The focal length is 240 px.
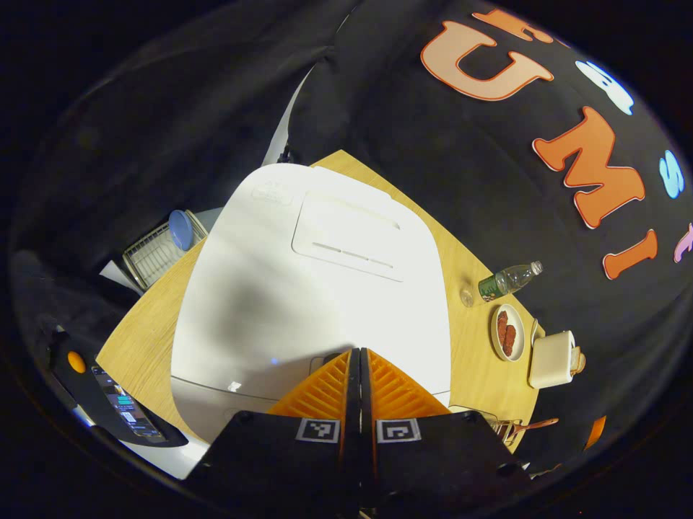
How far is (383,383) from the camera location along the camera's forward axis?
10.8 cm

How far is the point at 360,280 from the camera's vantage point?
0.696 ft

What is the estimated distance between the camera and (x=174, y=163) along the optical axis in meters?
0.461

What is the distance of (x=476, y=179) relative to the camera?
541mm

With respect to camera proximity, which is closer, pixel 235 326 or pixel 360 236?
pixel 235 326

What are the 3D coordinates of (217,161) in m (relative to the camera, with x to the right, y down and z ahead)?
(-0.445, -0.381, 0.633)

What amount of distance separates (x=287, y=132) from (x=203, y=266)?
2.747ft

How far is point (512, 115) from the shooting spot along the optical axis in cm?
35.3

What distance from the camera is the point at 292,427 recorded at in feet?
0.205

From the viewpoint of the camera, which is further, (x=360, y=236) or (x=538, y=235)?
(x=538, y=235)

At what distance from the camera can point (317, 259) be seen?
0.205 meters

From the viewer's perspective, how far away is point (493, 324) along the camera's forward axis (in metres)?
0.517

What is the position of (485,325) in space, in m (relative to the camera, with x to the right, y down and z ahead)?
(0.381, 0.207, 0.529)

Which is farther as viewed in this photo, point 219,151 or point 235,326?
point 219,151

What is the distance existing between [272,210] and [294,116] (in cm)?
72.8

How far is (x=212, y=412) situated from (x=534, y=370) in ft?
3.113

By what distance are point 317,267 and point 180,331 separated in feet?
0.423
